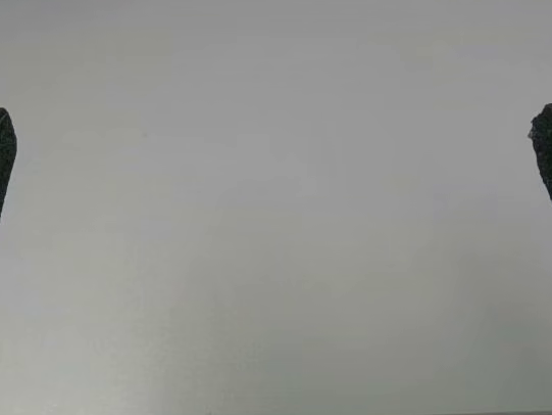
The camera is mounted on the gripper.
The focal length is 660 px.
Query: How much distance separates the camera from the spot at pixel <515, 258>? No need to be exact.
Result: Maybe 0.26 m.
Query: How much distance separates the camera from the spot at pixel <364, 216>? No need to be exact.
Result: Maybe 0.28 m.
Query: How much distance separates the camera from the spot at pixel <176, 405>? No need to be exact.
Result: Maybe 0.23 m.
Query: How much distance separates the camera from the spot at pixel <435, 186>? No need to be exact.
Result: Maybe 0.29 m.
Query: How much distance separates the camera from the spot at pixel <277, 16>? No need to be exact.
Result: Maybe 0.39 m.
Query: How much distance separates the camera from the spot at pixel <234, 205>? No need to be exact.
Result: Maybe 0.29 m.
